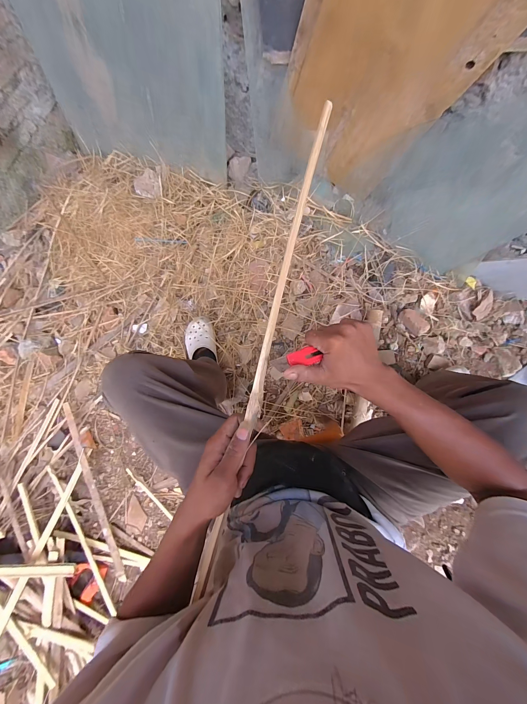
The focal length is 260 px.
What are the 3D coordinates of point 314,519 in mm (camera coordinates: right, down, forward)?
(71, 234, 368)

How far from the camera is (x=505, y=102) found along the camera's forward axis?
1.918 ft

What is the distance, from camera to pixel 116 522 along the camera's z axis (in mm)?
840

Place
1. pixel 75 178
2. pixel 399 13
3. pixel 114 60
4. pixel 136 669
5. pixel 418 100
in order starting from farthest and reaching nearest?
1. pixel 75 178
2. pixel 114 60
3. pixel 418 100
4. pixel 399 13
5. pixel 136 669

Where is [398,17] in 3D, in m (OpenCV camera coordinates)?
(0.277, -0.684, 0.538)

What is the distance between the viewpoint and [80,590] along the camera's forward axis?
816 mm

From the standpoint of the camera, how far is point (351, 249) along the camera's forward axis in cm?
90.5

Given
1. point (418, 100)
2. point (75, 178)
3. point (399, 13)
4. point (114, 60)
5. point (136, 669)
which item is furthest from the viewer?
point (75, 178)

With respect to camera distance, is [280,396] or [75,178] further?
[75,178]

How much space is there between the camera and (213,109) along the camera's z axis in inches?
32.73

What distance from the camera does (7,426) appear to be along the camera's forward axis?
2.905 ft

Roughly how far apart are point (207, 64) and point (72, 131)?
0.73 metres

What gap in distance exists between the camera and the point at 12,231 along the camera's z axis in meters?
1.06

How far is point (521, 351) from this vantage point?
32.19 inches

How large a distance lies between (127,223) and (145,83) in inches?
16.64

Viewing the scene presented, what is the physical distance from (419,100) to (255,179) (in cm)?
57.1

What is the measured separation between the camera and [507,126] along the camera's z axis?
0.60 m

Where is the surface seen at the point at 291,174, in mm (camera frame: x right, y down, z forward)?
(103, -653, 967)

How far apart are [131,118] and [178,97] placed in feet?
0.70

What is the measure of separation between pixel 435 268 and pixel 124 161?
1.24 meters

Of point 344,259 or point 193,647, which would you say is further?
point 344,259

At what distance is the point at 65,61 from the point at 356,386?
1.41 meters
